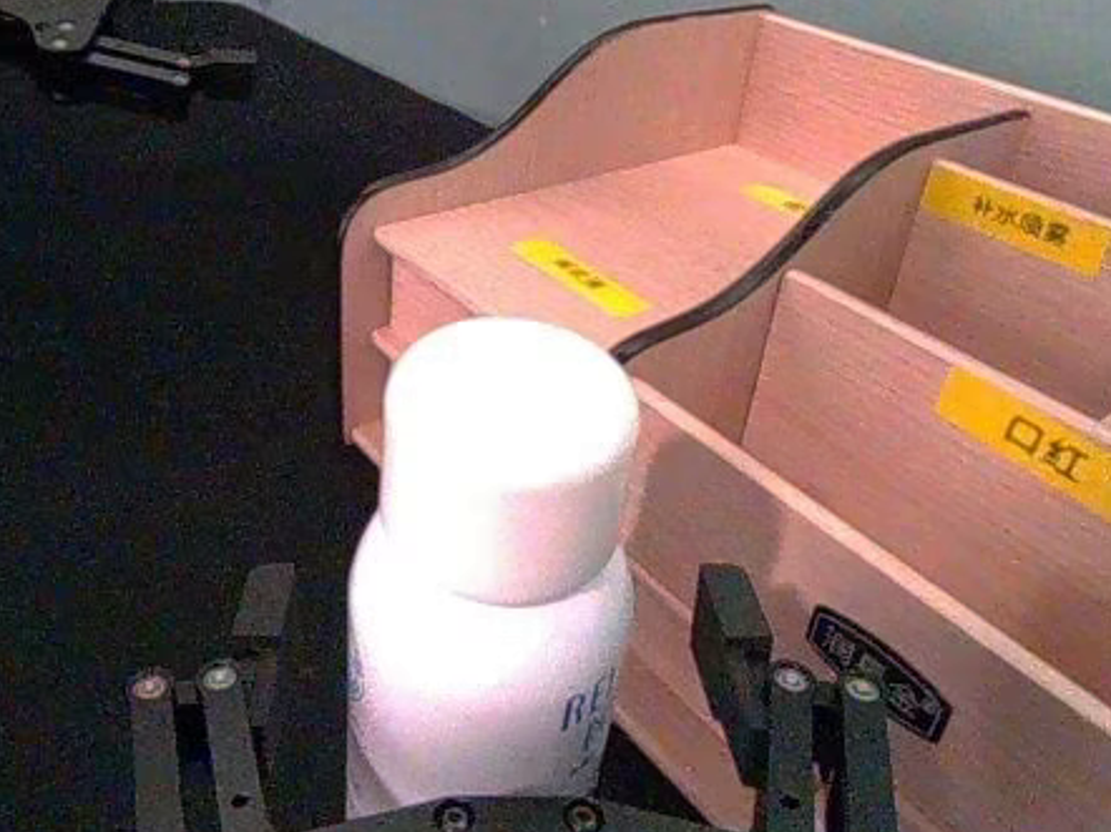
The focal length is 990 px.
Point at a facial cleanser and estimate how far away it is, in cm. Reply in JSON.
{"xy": [488, 612], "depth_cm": 13.5}
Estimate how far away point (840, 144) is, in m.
0.367
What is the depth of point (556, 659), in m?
0.137
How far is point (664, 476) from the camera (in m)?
0.234
